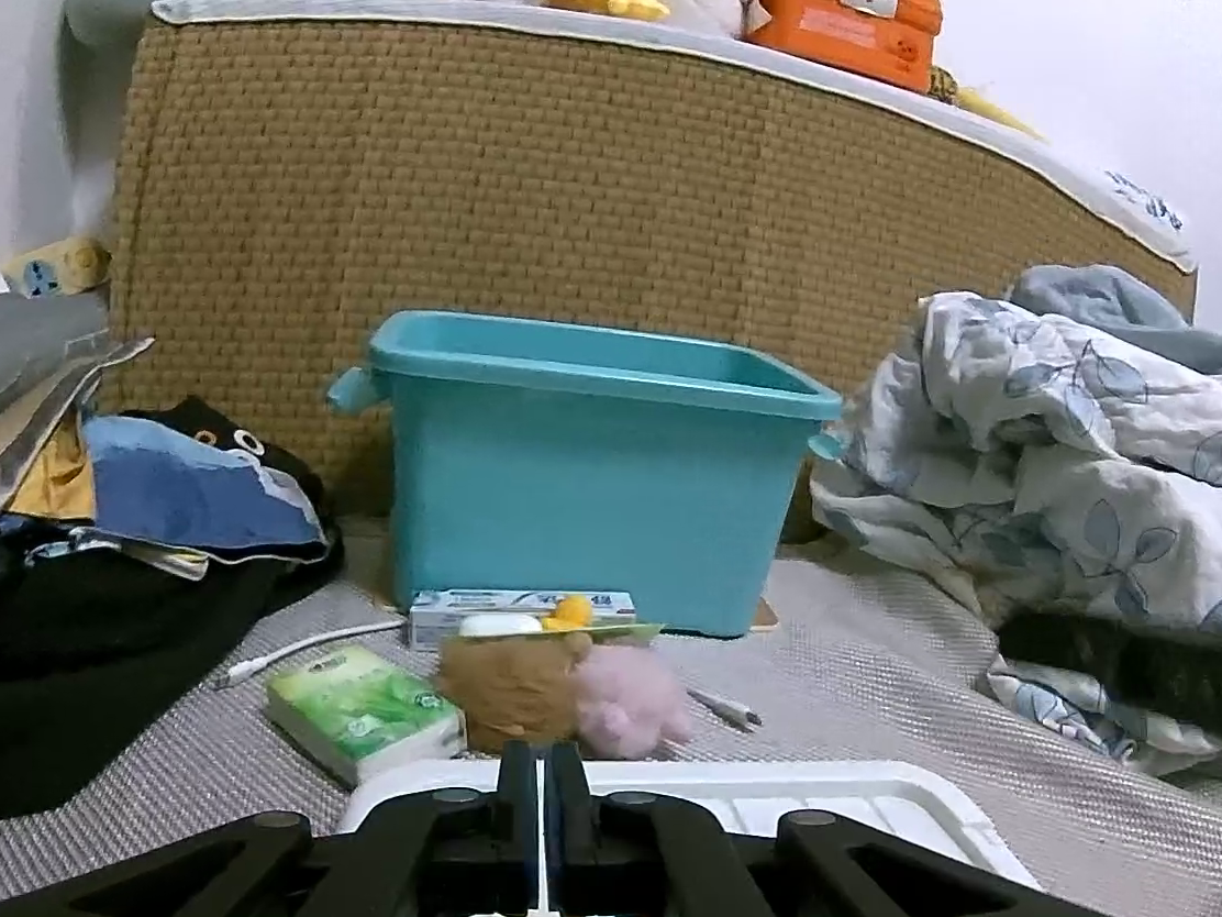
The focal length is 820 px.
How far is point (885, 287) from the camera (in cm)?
67.3
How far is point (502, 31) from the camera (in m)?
0.571
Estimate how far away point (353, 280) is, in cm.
61.4
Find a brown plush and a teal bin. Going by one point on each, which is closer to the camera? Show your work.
Brown plush: pixel (514, 687), depth ≈ 34.2 cm
Teal bin: pixel (556, 454), depth ≈ 42.9 cm
Comparison: 34.2 < 42.9
Answer: brown plush
